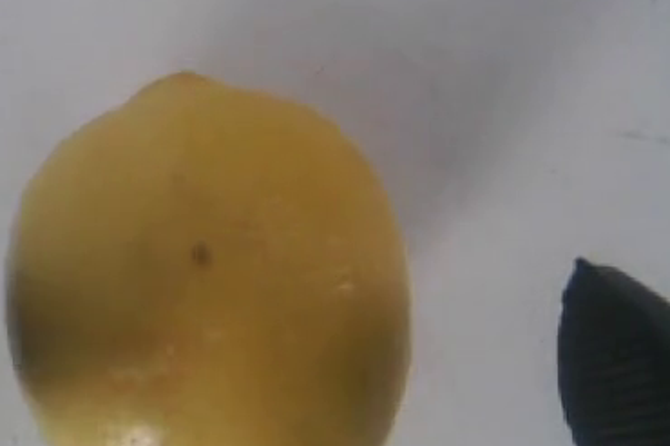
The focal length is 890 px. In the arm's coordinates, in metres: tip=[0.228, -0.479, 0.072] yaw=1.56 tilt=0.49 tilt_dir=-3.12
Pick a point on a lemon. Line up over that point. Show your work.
Lemon: pixel (210, 296)
Spot straight below the gripper: (262, 330)
Offset right in the image: about -0.006 m
Offset up in the image: about 0.006 m
Image right, in the arm's axes = (cos(yaw), sin(yaw)) = (cos(1.56), sin(1.56)) = (0.011, 1.000)
Image up, in the arm's axes = (-sin(yaw), cos(yaw)) = (-1.000, 0.011)
Move = offset right * image right + offset up * image up = -0.006 * (0.011, 1.000) + 0.006 * (-1.000, 0.011) = (-0.006, -0.006) m
Target = tip + move = (0.228, -0.479) + (-0.006, -0.006) = (0.222, -0.485) m
Distance to move = sqrt((-0.006)^2 + (-0.006)^2) = 0.008 m
Already lined up (within 0.02 m)? 0.008 < 0.02, so yes
